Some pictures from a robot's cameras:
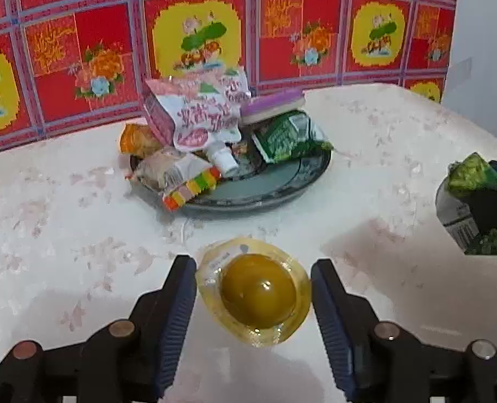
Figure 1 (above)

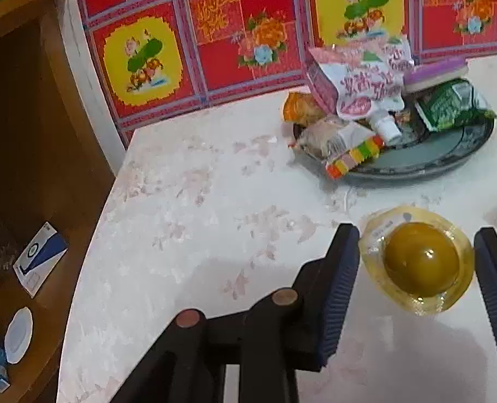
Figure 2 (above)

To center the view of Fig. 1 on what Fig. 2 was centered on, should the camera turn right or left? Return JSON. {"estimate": "left"}
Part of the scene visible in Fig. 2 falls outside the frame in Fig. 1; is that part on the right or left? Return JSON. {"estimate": "left"}
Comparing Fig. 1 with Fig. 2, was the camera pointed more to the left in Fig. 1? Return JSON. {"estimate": "no"}
